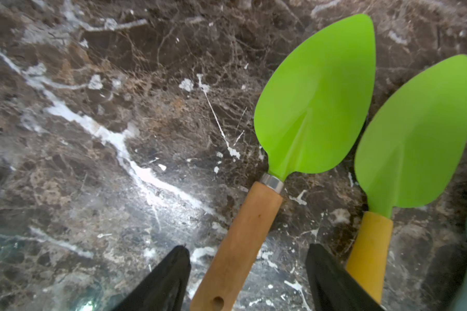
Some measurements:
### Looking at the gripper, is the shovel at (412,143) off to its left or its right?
Right

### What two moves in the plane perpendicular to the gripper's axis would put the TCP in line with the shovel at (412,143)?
121 millimetres to the right, 37 millimetres up

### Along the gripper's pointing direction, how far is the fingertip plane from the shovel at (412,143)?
57 millimetres

